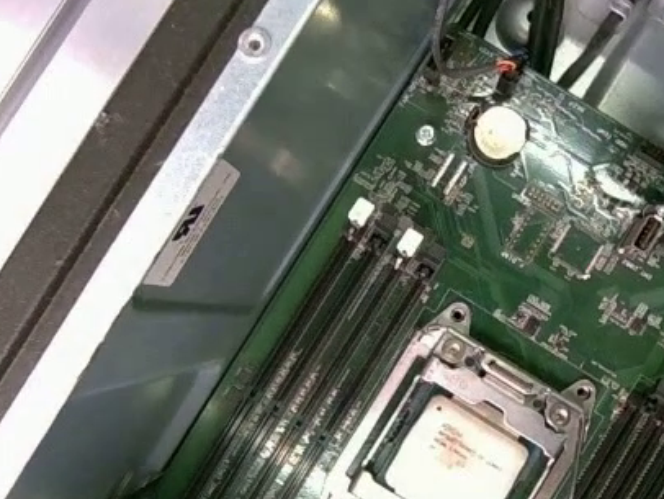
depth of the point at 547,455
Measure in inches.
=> 9.0 in
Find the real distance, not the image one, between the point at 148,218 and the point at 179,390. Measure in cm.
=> 13.5 cm
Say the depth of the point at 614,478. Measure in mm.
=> 226 mm
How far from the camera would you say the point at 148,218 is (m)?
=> 0.103 m
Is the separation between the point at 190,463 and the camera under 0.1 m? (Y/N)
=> N
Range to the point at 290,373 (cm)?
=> 24.2 cm
